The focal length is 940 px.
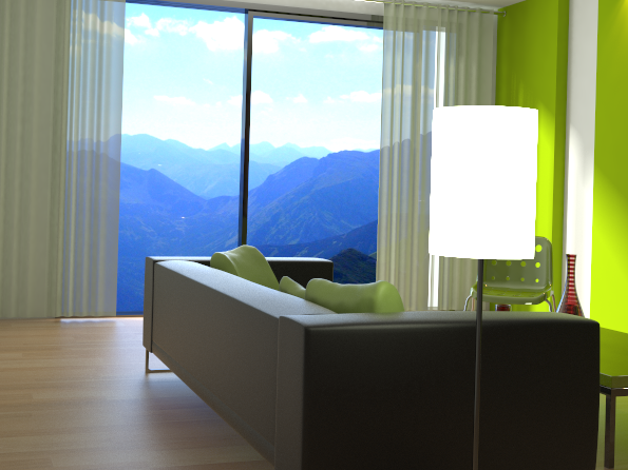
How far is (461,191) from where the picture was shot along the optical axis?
2.45 metres

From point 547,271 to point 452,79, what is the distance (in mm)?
2476

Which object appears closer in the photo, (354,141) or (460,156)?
(460,156)

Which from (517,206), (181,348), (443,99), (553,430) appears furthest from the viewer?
(443,99)

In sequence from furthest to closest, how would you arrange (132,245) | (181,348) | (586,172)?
(132,245), (586,172), (181,348)

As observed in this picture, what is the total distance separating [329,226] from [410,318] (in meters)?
11.0

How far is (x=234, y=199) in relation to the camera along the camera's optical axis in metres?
13.7

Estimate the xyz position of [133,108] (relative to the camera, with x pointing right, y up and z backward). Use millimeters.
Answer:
(-2569, 1810, -13193)

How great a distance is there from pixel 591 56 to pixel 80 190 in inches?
156

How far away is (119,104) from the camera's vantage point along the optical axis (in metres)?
6.88

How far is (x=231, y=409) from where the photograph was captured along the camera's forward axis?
3.41 m

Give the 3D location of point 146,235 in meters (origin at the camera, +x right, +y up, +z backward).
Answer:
(-2.40, -0.01, -13.37)

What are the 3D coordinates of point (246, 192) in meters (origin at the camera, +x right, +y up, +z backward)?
(-0.54, 0.34, -7.45)

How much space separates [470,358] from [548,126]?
4916mm

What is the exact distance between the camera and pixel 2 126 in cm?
660

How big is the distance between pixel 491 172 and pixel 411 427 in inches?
32.9

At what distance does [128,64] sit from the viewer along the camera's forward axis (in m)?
13.1

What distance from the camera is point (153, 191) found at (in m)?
13.4

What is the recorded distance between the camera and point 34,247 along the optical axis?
674 centimetres

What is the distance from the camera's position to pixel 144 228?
43.8ft

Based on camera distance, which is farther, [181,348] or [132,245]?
[132,245]

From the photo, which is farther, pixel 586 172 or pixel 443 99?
pixel 443 99

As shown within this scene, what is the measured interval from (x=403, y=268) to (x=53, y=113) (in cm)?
306
